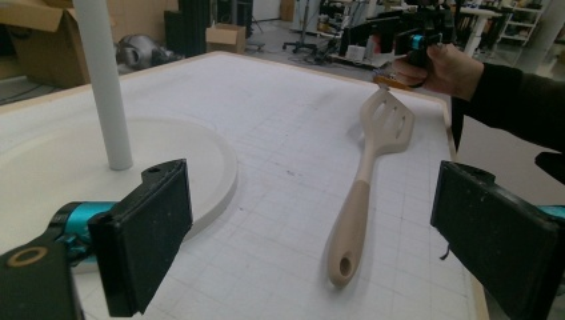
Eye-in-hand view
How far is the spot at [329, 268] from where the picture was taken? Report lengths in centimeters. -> 18.2
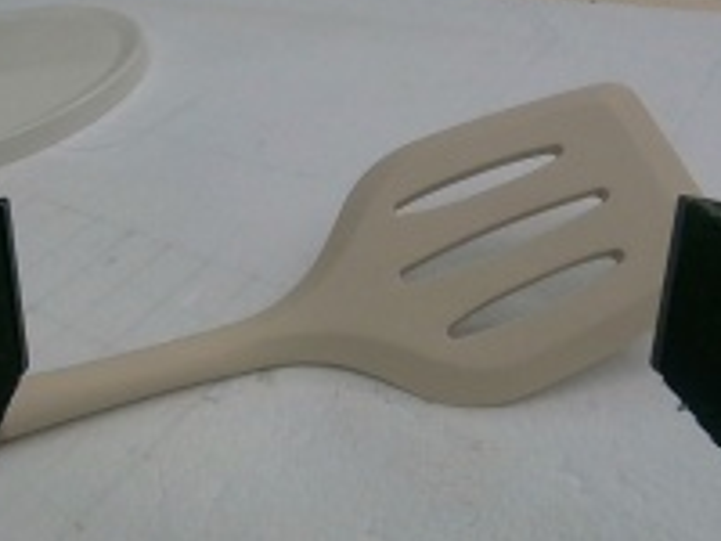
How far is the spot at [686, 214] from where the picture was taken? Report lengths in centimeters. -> 9.9
